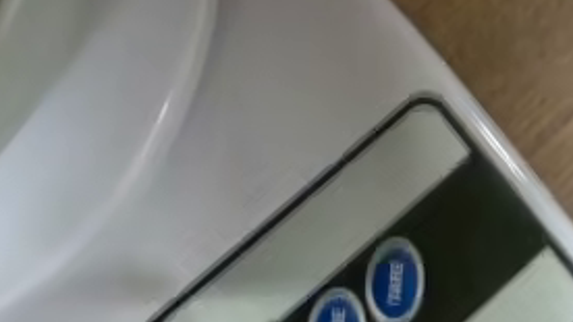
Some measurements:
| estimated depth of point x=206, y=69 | 12.6 centimeters |
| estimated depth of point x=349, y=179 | 12.6 centimeters |
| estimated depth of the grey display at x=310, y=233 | 12.6 centimeters |
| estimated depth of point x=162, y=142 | 12.2 centimeters |
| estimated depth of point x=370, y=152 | 12.7 centimeters |
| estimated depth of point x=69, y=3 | 11.1 centimeters |
